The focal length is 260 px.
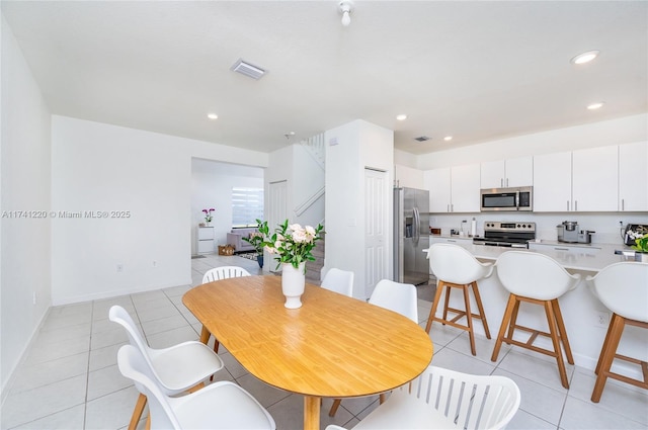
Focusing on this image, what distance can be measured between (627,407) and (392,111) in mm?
3312

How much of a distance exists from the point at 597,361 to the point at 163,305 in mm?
4658

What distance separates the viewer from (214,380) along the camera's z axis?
2.02 metres

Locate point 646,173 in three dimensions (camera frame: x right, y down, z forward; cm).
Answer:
(401, -52, 321)

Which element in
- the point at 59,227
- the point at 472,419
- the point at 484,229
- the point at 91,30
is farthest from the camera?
the point at 484,229

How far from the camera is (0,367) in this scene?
69.9 inches

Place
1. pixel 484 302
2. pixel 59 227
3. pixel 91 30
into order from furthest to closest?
pixel 59 227 > pixel 484 302 > pixel 91 30

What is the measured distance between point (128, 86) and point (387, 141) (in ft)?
11.1

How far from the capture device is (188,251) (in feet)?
15.4

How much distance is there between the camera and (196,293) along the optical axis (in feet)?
6.22

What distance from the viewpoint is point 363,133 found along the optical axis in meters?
3.72

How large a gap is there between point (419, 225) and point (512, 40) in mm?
2991

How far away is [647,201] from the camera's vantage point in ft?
10.5

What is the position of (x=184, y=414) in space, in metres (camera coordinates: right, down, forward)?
(-0.59, 0.84, 1.09)

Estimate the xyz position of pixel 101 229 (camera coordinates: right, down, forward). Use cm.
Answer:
(-338, 22, 393)

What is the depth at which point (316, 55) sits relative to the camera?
2209 mm

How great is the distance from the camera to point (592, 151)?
3.56 metres

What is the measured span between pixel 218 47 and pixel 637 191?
5103 millimetres

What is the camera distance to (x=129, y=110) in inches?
135

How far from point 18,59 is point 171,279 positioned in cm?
336

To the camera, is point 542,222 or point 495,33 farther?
point 542,222

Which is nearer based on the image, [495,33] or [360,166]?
[495,33]

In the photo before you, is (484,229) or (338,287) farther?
(484,229)
